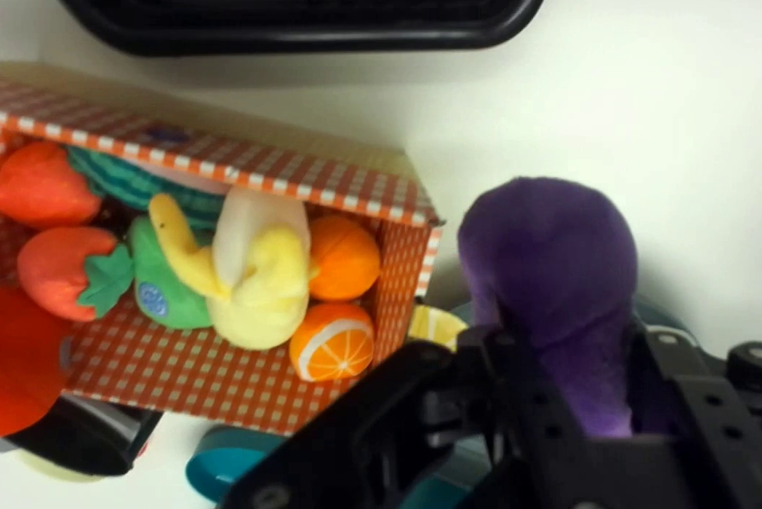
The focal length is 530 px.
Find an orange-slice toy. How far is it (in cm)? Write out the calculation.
Position in the image: (332, 342)
Endpoints: (289, 346), (373, 336)
Size in the image = √((373 - 289)² + (346 - 336)²) = 85 px
Actual size ≈ 5.1 cm
Depth = focal length · actual size / size in the image = 530 · 5.1 / 85 = 31.8 cm
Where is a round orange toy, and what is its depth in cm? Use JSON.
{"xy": [345, 258], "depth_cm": 32.6}
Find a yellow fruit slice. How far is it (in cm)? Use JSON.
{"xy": [436, 325], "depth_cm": 27.2}
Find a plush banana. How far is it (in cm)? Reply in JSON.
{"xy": [258, 312], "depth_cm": 27.4}
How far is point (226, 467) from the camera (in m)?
0.530
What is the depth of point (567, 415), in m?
0.094
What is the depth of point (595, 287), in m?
0.142
